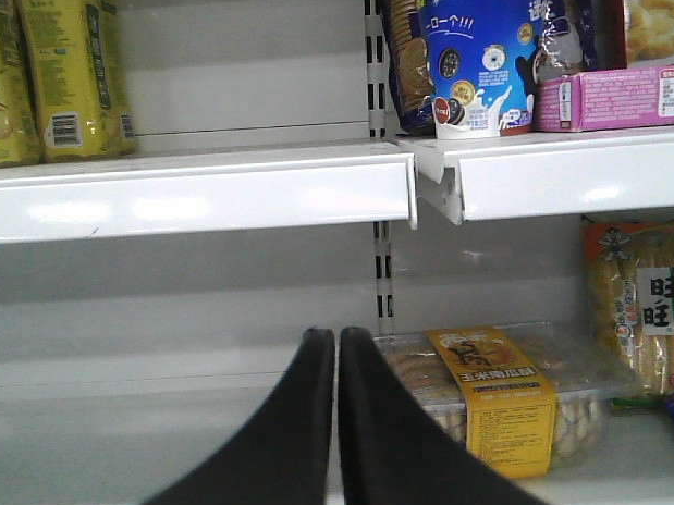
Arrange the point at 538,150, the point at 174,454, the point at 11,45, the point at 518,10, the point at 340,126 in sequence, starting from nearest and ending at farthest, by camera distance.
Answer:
the point at 538,150 < the point at 518,10 < the point at 11,45 < the point at 174,454 < the point at 340,126

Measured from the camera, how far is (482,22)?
35.2 centimetres

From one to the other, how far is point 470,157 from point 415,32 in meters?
0.294

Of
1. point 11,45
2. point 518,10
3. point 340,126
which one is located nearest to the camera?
point 518,10

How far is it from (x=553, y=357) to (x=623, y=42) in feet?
0.985

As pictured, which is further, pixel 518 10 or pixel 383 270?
pixel 383 270

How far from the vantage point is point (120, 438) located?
583 mm

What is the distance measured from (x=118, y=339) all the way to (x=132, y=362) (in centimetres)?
3.5

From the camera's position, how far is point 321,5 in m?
0.571

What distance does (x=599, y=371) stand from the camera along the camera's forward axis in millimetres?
488

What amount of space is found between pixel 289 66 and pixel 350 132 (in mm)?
99

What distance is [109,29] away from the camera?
1.701 ft

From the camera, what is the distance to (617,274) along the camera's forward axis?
580 mm

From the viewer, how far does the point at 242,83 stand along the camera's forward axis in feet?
1.970

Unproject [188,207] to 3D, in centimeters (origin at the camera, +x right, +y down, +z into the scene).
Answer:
(-8.1, -2.5, 29.5)

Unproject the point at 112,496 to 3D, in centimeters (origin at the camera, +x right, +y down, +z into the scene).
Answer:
(-20.0, 21.8, 49.4)

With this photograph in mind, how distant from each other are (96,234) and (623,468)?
0.468 m

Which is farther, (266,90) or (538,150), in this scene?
(266,90)

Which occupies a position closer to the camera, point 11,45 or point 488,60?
point 488,60

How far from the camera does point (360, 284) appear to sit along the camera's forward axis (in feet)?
2.117

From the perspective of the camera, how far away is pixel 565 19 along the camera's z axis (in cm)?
47.4

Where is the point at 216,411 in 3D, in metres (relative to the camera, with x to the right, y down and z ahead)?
(-0.136, 0.179, 0.618)

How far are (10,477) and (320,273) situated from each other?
36.8 centimetres
